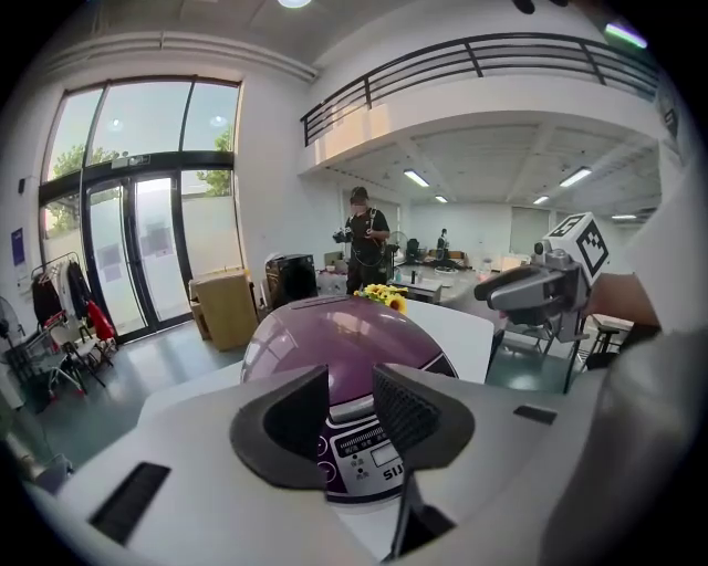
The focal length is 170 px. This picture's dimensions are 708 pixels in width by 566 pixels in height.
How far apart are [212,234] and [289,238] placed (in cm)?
137.1

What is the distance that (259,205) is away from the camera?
2539mm

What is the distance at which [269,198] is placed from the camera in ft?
8.659

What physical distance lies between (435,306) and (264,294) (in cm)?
269.2

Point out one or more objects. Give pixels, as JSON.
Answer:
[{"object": "black metal railing", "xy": [487, 54]}]

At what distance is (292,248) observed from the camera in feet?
10.450

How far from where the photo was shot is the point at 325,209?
362.1 centimetres

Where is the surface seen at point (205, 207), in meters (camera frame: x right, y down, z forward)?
(-2.348, -1.244, 2.070)

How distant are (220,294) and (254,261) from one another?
1.333m

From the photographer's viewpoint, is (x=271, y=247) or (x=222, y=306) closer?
(x=222, y=306)

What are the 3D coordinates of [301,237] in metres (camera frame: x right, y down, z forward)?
(-0.994, -0.957, 3.293)

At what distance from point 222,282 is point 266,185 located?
2.051 m

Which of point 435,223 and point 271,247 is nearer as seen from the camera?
point 271,247

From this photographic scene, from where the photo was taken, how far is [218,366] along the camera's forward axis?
1.361m

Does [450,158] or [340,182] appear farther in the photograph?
[340,182]

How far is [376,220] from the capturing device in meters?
1.807

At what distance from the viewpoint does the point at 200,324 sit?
1.696 metres

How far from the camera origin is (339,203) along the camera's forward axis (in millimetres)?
3873
